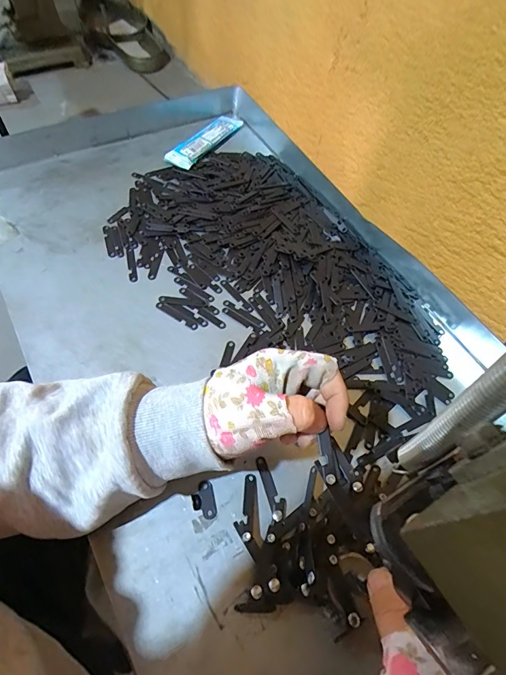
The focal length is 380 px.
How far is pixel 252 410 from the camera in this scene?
0.767 feet

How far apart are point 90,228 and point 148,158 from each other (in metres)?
0.156

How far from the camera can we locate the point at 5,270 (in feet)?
1.358

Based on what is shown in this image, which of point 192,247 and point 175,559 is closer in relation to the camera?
point 175,559

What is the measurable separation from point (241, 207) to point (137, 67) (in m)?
2.030

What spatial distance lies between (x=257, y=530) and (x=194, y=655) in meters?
0.087

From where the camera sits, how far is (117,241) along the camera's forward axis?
1.477 feet

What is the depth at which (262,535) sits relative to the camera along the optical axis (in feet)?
0.979

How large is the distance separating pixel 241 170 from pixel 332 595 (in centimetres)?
48.6

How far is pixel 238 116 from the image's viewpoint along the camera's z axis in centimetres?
59.7

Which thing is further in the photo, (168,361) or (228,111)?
(228,111)

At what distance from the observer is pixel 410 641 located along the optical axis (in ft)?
0.623

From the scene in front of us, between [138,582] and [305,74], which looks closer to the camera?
[138,582]

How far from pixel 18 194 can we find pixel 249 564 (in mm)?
498

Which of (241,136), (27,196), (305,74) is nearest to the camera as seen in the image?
(27,196)

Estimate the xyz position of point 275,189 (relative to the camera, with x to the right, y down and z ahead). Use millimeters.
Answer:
(30, -195, 507)

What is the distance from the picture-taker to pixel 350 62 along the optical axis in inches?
48.63

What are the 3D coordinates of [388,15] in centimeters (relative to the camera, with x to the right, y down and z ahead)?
(39.8, -94.9, 113.4)

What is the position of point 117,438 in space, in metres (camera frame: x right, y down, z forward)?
(-0.086, 0.064, 0.244)

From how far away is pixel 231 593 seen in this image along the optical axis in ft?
0.917

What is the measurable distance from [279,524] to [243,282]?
0.246 meters

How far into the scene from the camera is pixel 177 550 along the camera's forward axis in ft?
0.954

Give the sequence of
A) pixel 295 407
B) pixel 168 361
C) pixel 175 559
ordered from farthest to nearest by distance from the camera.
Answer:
pixel 168 361
pixel 175 559
pixel 295 407
